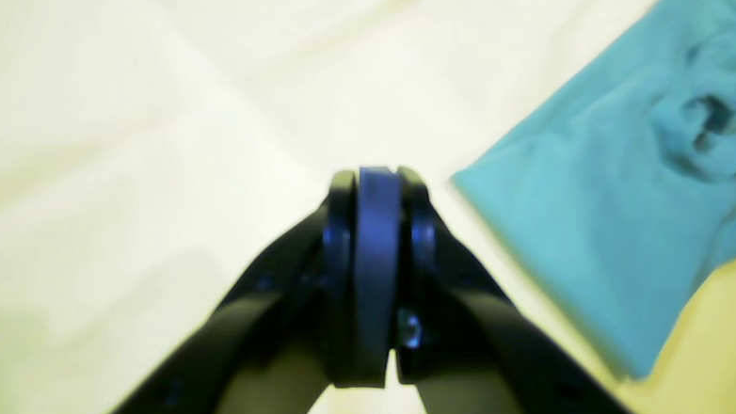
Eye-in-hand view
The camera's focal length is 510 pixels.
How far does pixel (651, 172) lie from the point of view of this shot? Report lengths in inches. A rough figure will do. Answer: Pixel (651, 172) sits about 14 in away.
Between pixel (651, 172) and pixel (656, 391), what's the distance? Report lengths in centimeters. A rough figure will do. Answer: Around 15 cm, point to point.
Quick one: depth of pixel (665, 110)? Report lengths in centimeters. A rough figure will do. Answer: Somewhere near 39 cm.
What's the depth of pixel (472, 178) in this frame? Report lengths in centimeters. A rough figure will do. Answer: Somewhere near 30 cm.
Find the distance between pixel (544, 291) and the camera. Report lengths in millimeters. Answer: About 292 mm.
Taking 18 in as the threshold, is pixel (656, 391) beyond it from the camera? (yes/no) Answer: no
